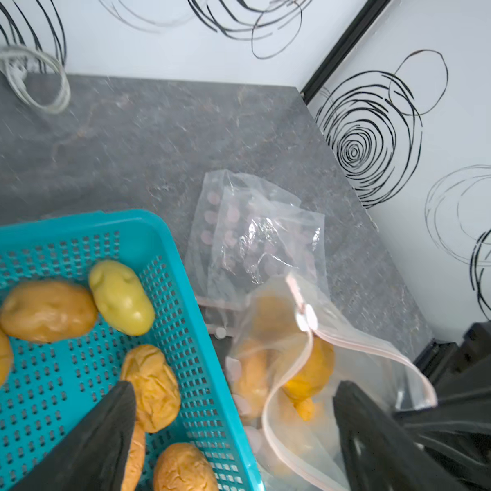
Could you tell me how long the yellow-green potato at 124,305 is in the real world?
Answer:
92 mm
